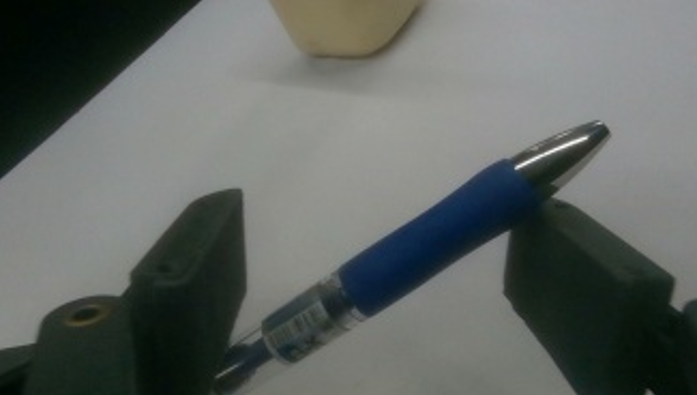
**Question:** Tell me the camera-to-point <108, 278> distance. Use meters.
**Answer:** 0.267

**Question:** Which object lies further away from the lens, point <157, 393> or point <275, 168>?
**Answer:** point <275, 168>

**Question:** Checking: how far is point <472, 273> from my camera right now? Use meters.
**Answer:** 0.181

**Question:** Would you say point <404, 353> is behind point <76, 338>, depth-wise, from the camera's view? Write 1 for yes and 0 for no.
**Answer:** 1

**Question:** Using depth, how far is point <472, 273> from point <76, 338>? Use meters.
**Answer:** 0.147

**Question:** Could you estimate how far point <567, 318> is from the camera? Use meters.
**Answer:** 0.080

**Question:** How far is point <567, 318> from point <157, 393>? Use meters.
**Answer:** 0.069

